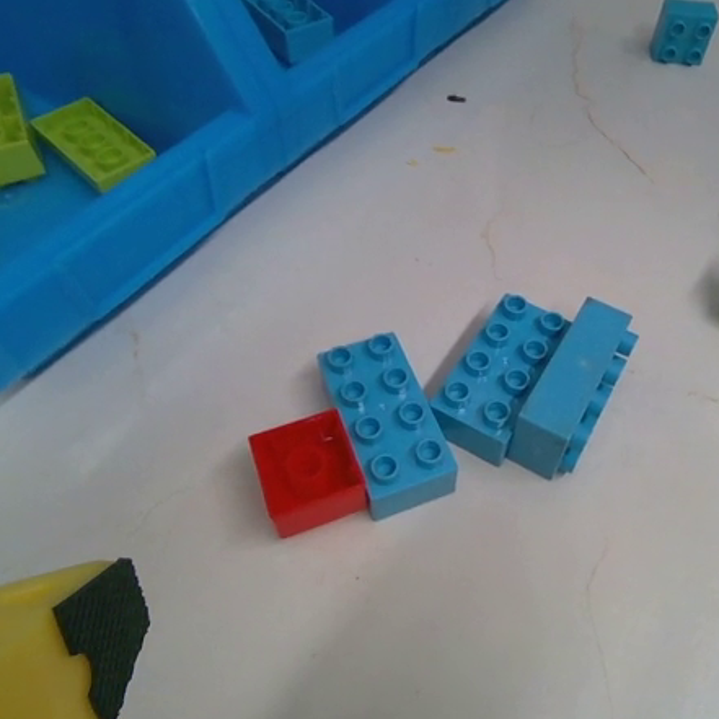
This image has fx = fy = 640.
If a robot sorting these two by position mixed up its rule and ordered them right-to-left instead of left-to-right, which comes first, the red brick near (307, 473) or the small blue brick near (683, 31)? the small blue brick
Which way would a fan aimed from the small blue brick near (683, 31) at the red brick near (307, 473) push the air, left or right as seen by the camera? left
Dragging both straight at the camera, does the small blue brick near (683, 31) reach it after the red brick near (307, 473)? yes
